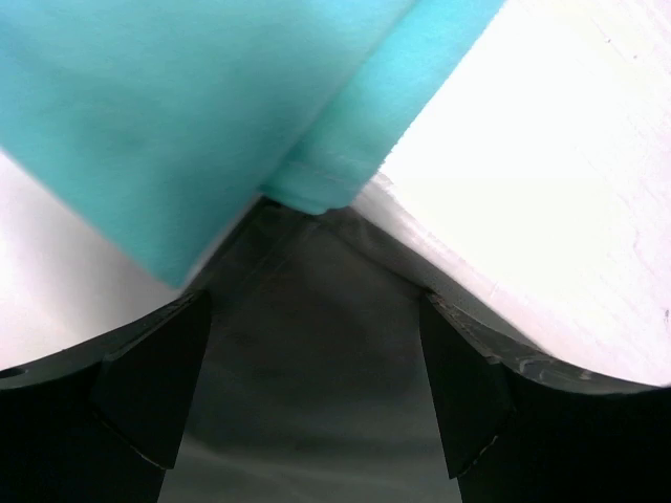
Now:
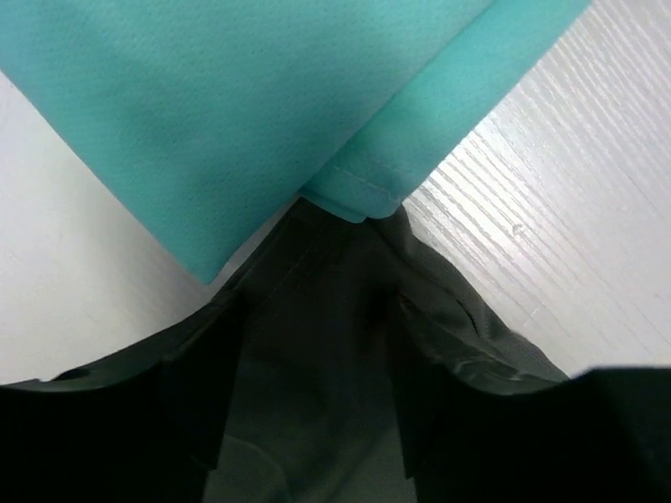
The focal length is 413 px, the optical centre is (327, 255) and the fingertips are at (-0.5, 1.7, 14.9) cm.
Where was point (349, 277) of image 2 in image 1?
[322, 268]
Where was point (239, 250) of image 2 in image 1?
[204, 251]
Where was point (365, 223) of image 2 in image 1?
[327, 214]
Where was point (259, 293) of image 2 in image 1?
[225, 292]
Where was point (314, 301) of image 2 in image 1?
[290, 295]
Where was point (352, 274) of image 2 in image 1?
[324, 265]
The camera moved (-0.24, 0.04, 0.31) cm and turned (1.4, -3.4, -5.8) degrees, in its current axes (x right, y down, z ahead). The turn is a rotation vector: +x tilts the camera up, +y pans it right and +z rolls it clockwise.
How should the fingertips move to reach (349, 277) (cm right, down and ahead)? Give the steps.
Same point in image 1: (322, 268)
Lens distortion: small
With the camera's turn undone = (322, 268) rotated by (-1.4, 3.4, 5.8) degrees = (345, 279)
Disparity in x = 345 - 349 = -4 px, too small to triangulate
Depth by eye ≈ 14.4 cm
Right of the camera = (x - centre x) × depth / focal length = (349 - 327) × 14.4 / 413 = 0.8 cm
Down from the camera = (y - centre y) × depth / focal length = (277 - 255) × 14.4 / 413 = 0.8 cm
From the fingertips = (right, down, depth) - fingertips = (0.8, 0.8, 14.4) - (-0.5, 1.7, 14.9) = (1.3, -0.9, -0.5) cm
Is that point where the fingertips would close? yes
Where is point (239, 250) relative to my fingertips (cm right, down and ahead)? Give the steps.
Same point in image 1: (204, 251)
Lens distortion: small
With the camera's turn undone = (204, 251) rotated by (-1.4, 3.4, 5.8) degrees = (231, 250)
Disparity in x = 231 - 239 = -8 px, too small to triangulate
Depth by eye ≈ 14.7 cm
Right of the camera = (x - centre x) × depth / focal length = (239 - 327) × 14.7 / 413 = -3.1 cm
Down from the camera = (y - centre y) × depth / focal length = (250 - 255) × 14.7 / 413 = -0.2 cm
From the fingertips = (right, down, depth) - fingertips = (-3.1, -0.2, 14.7) - (-0.5, 1.7, 14.9) = (-2.6, -1.9, -0.2) cm
Is that point where the fingertips would close? maybe
